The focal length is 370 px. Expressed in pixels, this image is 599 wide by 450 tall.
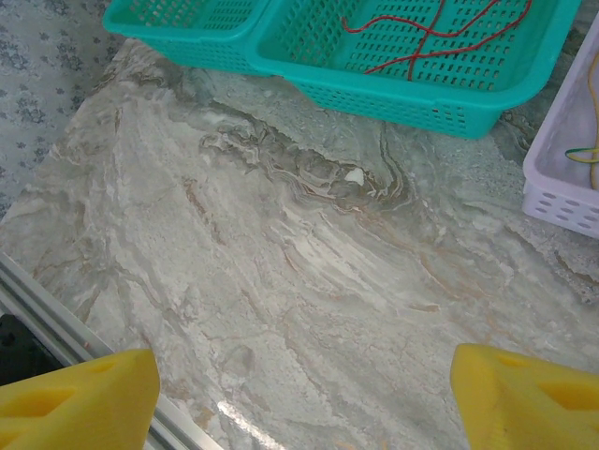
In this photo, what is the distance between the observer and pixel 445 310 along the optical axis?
307mm

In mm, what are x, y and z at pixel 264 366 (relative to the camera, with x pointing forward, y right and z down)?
(346, -35, 133)

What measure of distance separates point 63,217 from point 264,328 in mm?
375

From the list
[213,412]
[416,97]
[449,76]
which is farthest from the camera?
[449,76]

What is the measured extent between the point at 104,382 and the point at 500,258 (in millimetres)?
312

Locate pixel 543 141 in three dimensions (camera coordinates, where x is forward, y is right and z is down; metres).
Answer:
(0.249, 0.167, -0.058)

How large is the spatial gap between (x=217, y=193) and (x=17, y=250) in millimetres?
350

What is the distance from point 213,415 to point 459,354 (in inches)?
12.57

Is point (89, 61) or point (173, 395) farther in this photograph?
point (89, 61)

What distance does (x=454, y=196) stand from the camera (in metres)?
0.338

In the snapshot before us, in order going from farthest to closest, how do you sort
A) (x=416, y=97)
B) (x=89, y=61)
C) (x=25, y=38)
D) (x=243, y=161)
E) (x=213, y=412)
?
(x=89, y=61), (x=25, y=38), (x=243, y=161), (x=213, y=412), (x=416, y=97)

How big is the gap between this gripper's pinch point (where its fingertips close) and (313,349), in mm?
254

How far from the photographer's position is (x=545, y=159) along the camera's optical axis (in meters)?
0.317

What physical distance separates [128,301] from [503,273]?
15.68 inches

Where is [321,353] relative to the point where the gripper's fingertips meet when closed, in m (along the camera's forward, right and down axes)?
(0.238, 0.018, 0.081)

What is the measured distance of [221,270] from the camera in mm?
402

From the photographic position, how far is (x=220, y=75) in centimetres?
51.8

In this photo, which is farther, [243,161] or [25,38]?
[25,38]

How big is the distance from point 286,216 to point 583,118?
11.31 inches

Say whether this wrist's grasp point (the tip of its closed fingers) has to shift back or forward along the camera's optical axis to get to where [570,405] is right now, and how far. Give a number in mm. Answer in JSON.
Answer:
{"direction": "back", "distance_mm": 21}

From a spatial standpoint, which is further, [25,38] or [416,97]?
[25,38]

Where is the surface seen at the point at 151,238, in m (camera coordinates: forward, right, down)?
(0.455, -0.187, 0.016)

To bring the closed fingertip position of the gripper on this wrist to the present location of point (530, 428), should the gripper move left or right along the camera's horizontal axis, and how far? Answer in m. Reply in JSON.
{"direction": "right", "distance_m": 0.040}

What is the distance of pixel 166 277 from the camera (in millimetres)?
426

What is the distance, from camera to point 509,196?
1.052 ft

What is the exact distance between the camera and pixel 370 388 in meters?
0.306

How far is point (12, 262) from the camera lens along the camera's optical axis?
539 mm
